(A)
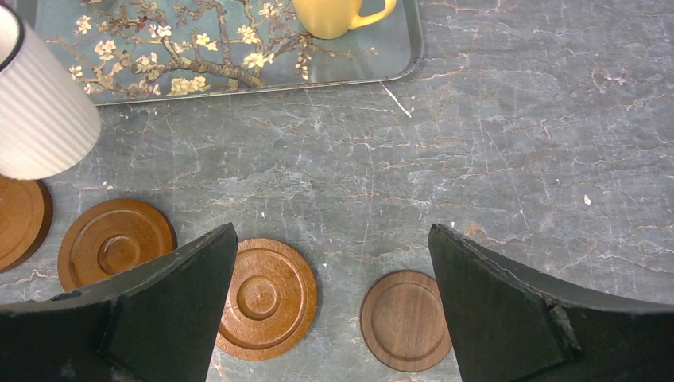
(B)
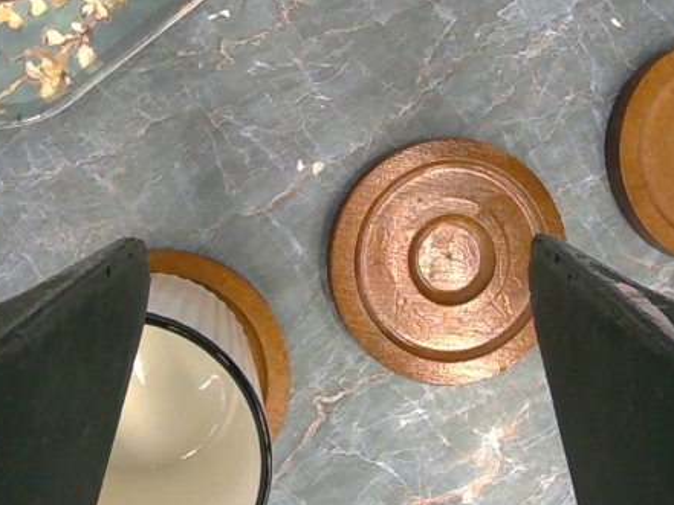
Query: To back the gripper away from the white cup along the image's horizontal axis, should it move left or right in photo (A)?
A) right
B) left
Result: A
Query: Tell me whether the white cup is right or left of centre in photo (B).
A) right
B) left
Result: B
